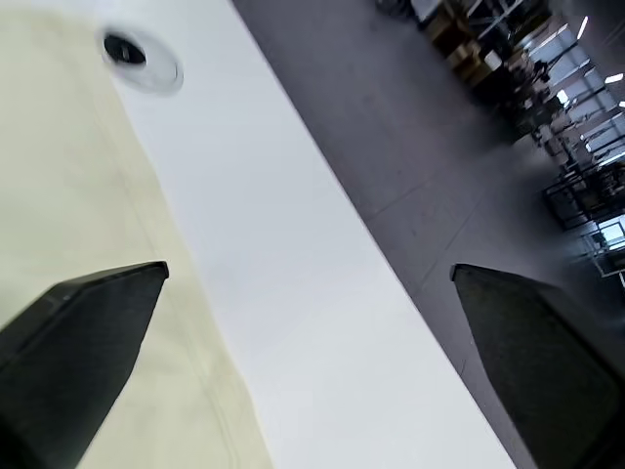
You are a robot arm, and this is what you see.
- How far is the point at (243, 314) from where the picture was taken?
- 19.9 cm
- i need the depth for the point at (143, 194)
- 19.1 cm
- Farther one, the point at (134, 65) or the point at (491, 353)?
- the point at (134, 65)
- Is the point at (118, 56) more than 10 cm from where the picture was taken? Reply YES or NO.
- YES
- How far is the point at (233, 217) from me, looking through this camera?
- 22.3 cm
- Estimate the true distance between the point at (191, 78) and the point at (134, 65).
- 4.3 cm
- How far is the point at (191, 78) from where the picture was taken?
- 25.1 cm
